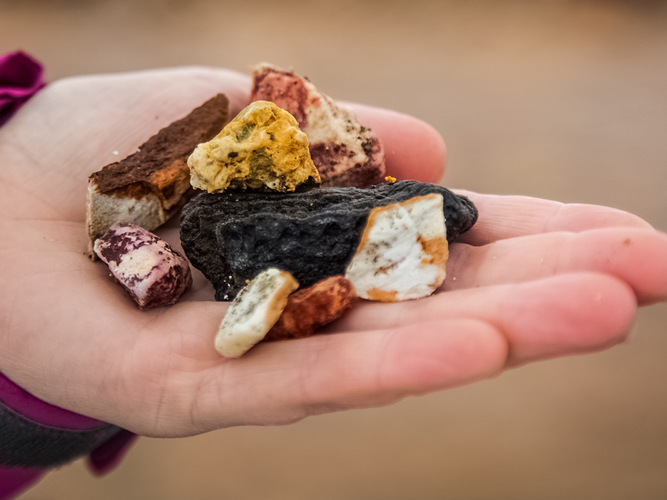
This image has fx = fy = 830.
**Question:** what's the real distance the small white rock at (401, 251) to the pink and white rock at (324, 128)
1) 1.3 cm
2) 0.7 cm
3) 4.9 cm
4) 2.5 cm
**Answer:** 3

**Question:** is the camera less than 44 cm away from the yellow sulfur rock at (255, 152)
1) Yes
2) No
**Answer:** 1

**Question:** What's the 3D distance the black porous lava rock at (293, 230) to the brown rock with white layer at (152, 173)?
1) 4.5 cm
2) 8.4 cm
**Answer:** 1

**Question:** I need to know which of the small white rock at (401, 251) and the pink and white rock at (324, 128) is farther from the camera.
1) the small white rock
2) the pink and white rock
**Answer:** 2

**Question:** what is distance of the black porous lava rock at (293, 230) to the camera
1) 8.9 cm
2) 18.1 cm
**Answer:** 2

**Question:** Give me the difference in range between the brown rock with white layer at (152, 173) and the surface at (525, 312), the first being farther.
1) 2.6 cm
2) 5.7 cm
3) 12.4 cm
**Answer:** 2

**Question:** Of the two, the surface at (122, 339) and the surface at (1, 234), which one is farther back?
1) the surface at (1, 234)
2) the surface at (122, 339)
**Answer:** 1

